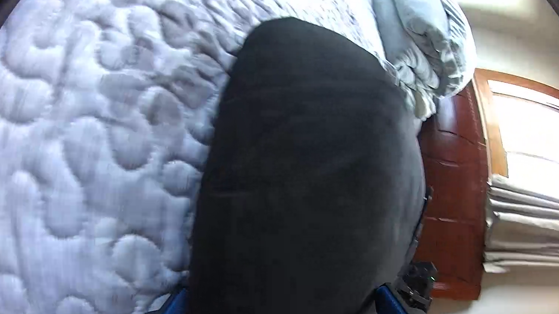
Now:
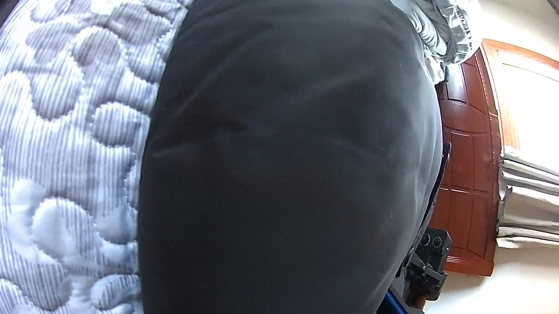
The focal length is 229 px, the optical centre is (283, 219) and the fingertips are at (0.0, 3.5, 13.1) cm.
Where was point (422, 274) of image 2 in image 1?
[409, 299]
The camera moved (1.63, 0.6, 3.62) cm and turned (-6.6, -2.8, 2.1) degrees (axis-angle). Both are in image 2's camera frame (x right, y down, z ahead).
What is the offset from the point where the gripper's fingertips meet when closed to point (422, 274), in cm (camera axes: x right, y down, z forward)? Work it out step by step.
In image 1: (409, 299)
Lens distortion: too large to triangulate
Depth ≈ 28.4 cm
Right of the camera ≈ 20.3 cm
Down from the camera ≈ 8.1 cm
From the fingertips = (right, down, depth) − fingertips = (20.3, 8.1, 28.4) − (0.0, 3.5, 13.1) = (20.3, 4.6, 15.3) cm
If I closed now, would that point be between the fingertips? no
